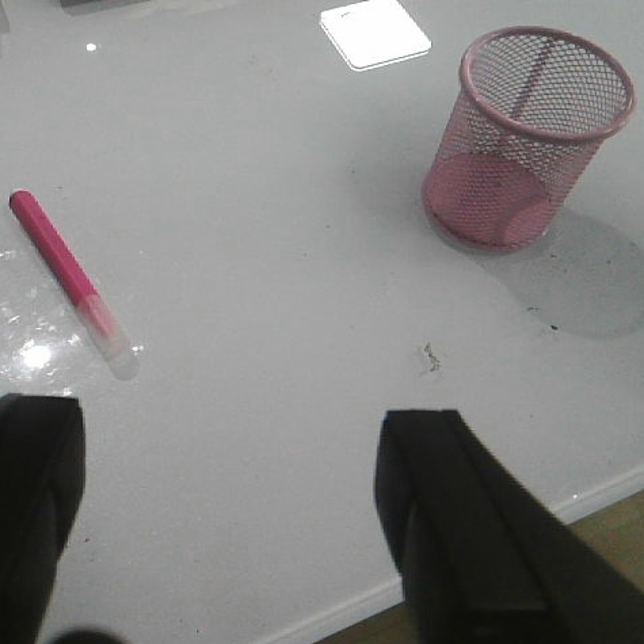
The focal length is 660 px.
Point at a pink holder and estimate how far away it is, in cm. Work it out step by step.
Position in the image: (545, 95)
Edge pixels: (460, 93), (576, 179)
Apparent size = sqrt((576 - 460)**2 + (179 - 93)**2) = 144 px
True size ~ 8.0 cm
Distance from the camera = focal length * true size / apparent size = 660 * 8.0 / 144 = 36.7 cm
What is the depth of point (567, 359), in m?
0.372
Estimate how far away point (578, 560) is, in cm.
7.6
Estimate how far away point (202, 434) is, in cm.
34.6
